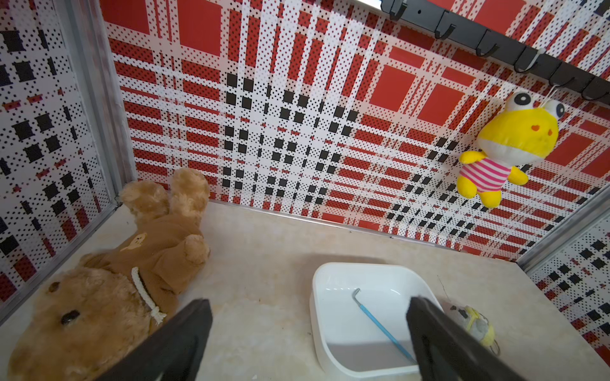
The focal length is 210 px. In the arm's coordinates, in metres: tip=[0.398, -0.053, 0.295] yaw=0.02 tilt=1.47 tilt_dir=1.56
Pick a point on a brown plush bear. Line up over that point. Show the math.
Brown plush bear: pixel (132, 264)
Spot straight below the gripper: below the image
Error right in the image ≈ -0.183 m
Error up in the image ≈ 0.132 m
Image right, in the arm's axes = (cos(yaw), sin(yaw)) = (cos(0.02), sin(0.02)) = (1.000, 0.020)
Image up, in the arm's axes = (-sin(yaw), cos(yaw)) = (-0.020, 1.000)
Move = error right × image right + error up × image up = -0.183 × (1.000, 0.020) + 0.132 × (-0.020, 1.000) = (-0.186, 0.128) m
Goal = tip + move = (0.398, -0.053) + (-0.186, 0.128) = (0.212, 0.075) m
Distance to move = √((-0.186)² + 0.128²) = 0.226 m
Lined up to begin with (within 0.02 m)? 0.226 ≥ 0.02, so no
